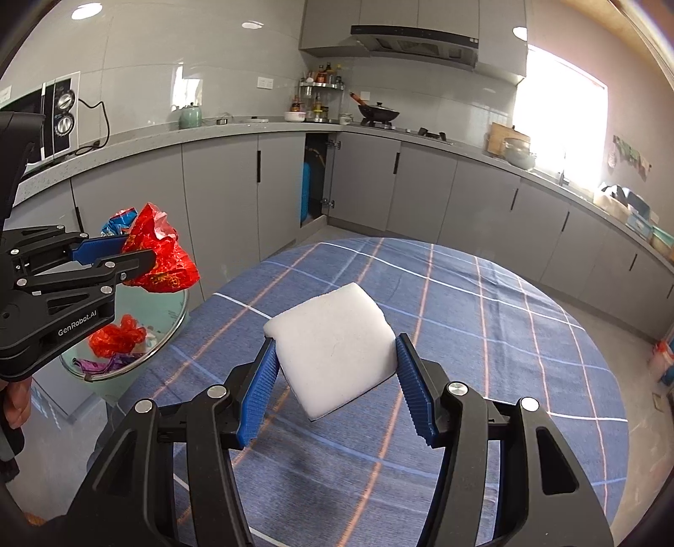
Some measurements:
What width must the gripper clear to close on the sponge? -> Just about 5.4 cm.
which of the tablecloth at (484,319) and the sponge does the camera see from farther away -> The tablecloth, I'd say.
